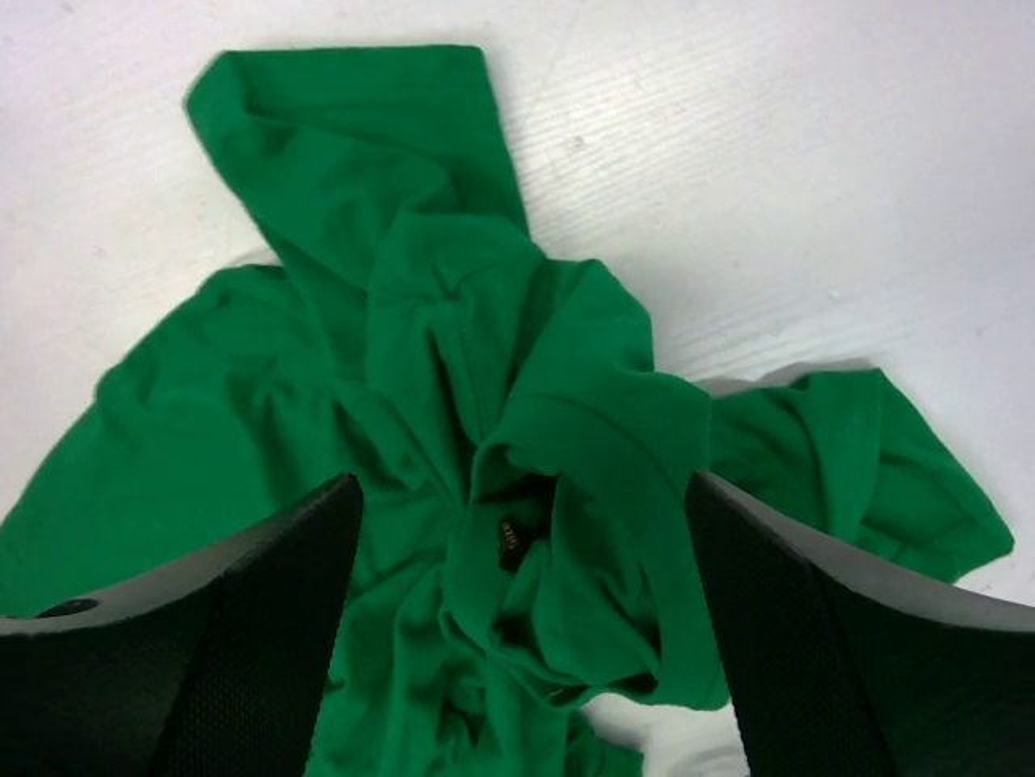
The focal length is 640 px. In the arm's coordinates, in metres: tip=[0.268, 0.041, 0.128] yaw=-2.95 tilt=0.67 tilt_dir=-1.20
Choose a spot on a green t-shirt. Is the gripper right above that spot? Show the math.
Green t-shirt: at (418, 355)
Where the gripper would land: (540, 440)
Error right in the image ≈ -0.049 m
Error up in the image ≈ 0.017 m
Image right, in the arm's axes = (cos(yaw), sin(yaw)) = (cos(-2.95), sin(-2.95)) = (-0.982, -0.190)
Image up, in the arm's axes = (-sin(yaw), cos(yaw)) = (0.190, -0.982)
Move = error right · image right + error up · image up = -0.049 · (-0.982, -0.190) + 0.017 · (0.190, -0.982) = (0.051, -0.007) m
New position = tip + move = (0.268, 0.041) + (0.051, -0.007) = (0.319, 0.034) m
Length of the move = √(0.051² + (-0.007)²) = 0.051 m
Lined up (within 0.02 m)? 0.051 ≥ 0.02, so no
